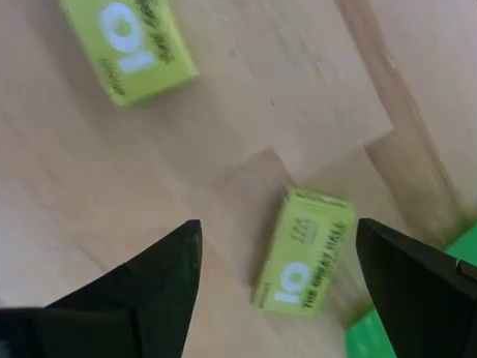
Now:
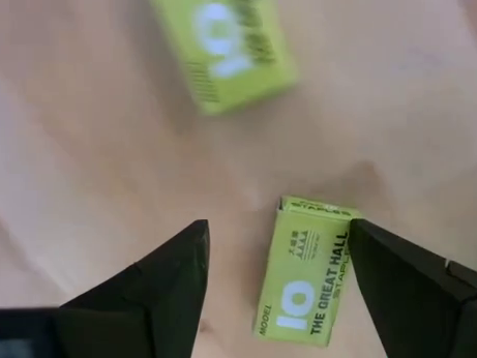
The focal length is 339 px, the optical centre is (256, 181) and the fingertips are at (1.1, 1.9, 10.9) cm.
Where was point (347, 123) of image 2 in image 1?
[247, 114]
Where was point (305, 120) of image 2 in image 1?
[211, 111]
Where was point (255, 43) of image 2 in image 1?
[156, 41]
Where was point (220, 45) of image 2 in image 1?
[125, 42]
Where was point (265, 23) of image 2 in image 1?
[165, 23]
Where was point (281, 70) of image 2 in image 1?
[183, 66]
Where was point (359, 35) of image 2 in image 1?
[252, 35]
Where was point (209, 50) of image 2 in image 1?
[114, 47]
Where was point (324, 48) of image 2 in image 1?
[223, 45]
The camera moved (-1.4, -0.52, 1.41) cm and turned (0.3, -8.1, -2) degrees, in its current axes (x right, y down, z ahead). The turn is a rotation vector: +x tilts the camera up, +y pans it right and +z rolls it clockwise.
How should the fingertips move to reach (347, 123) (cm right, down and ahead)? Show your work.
Match in image 1: (247, 114)
Lens distortion: small
Corrected for the turn = (247, 114) rotated by (-0.3, 8.1, 2) degrees = (297, 116)
Shift in x = 297 - 347 = -50 px
Pixels from centre = 297 - 256 = 41 px
Depth = (focal length × move right - pixels from centre × move ahead) / shift = (339 × (-1.4) - 41 × 1.41) / (-50) = (-474.6 - 57.81) / (-50) = -532.41 / (-50) = 10.6 cm
Right of the camera = (x - centre x) × depth / focal length = (347 - 256) × 10.6 / 339 = 2.8 cm
Down from the camera = (y - centre y) × depth / focal length = (123 - 181) × 10.6 / 339 = -1.8 cm
Offset = (right, down, depth) - fingertips = (2.8, -1.8, 10.6) - (1.1, 1.9, 10.9) = (1.7, -3.7, -0.3) cm
Would the fingertips close on that exact spot? no
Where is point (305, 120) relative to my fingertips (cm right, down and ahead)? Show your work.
Match in image 1: (211, 111)
Lens distortion: small
Corrected for the turn = (211, 111) rotated by (-0.3, 8.1, 2) degrees = (262, 113)
Shift in x = 262 - 305 = -43 px
Pixels from centre = 262 - 256 = 6 px
Depth = (focal length × move right - pixels from centre × move ahead) / shift = (339 × (-1.4) - 6 × 1.41) / (-43) = (-474.6 - 8.46) / (-43) = -483.06 / (-43) = 11.2 cm
Right of the camera = (x - centre x) × depth / focal length = (305 - 256) × 11.2 / 339 = 1.6 cm
Down from the camera = (y - centre y) × depth / focal length = (120 - 181) × 11.2 / 339 = -2.0 cm
Offset = (right, down, depth) - fingertips = (1.6, -2.0, 11.2) - (1.1, 1.9, 10.9) = (0.5, -3.9, 0.3) cm
Would the fingertips close on that exact spot? no
